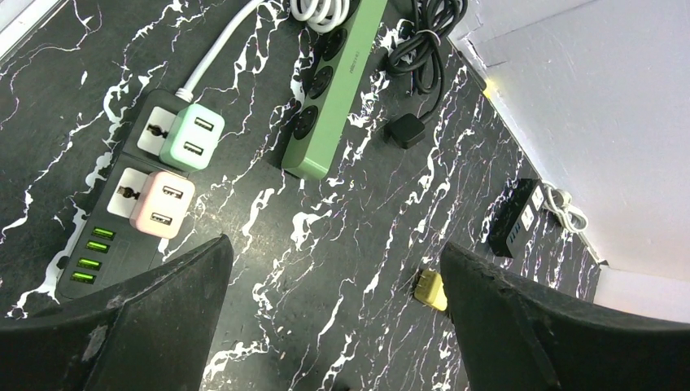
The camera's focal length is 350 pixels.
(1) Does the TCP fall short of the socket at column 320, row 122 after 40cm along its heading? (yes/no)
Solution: no
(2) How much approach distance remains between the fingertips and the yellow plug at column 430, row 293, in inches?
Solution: 4.6in
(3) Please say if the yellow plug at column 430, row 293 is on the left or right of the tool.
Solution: right
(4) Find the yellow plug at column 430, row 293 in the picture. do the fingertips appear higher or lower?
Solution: higher
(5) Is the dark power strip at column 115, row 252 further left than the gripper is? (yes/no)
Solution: yes
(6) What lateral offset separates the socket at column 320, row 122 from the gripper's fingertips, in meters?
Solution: left: 0.015m
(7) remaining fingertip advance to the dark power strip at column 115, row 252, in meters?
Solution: 0.045m
